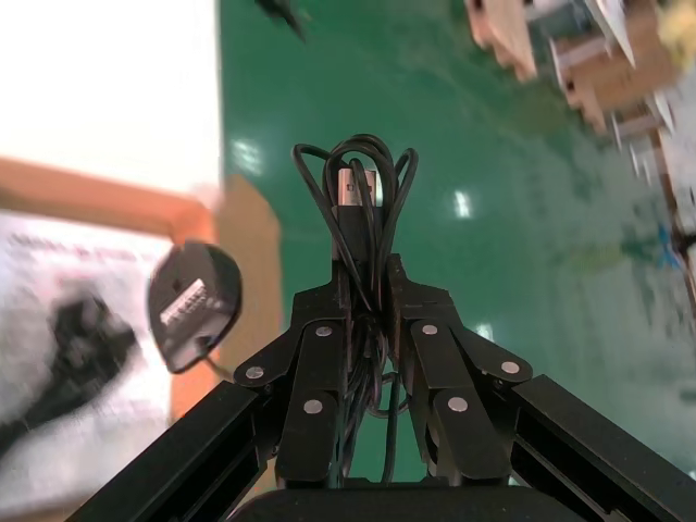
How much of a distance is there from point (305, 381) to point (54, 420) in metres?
0.31

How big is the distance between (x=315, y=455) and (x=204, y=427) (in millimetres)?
22

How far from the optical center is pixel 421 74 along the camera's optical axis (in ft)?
6.98

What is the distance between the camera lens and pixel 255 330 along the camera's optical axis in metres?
0.46

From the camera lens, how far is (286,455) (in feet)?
0.26

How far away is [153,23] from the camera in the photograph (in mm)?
452

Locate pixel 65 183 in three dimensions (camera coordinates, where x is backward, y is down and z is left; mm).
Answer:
(-329, -55, 200)

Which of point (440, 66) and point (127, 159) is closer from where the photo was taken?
point (127, 159)

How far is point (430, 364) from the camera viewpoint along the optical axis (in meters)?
0.10

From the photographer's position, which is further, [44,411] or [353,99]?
[353,99]

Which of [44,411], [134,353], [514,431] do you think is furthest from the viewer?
[134,353]

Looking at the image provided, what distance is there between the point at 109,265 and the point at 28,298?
0.06 meters

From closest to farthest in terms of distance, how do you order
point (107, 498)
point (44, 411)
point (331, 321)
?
point (107, 498) < point (331, 321) < point (44, 411)

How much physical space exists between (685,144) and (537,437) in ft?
17.02

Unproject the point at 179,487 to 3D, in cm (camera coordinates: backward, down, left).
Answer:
(-7.7, 3.8, 2.8)

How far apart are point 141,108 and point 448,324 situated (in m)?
0.41

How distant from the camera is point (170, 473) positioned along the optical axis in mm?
76

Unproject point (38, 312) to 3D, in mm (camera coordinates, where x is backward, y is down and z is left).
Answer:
(-331, 37, 222)

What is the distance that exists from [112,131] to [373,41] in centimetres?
171.7

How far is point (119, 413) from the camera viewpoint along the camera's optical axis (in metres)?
0.36

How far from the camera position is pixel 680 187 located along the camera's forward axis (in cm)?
426.9

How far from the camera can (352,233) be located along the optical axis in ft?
0.49
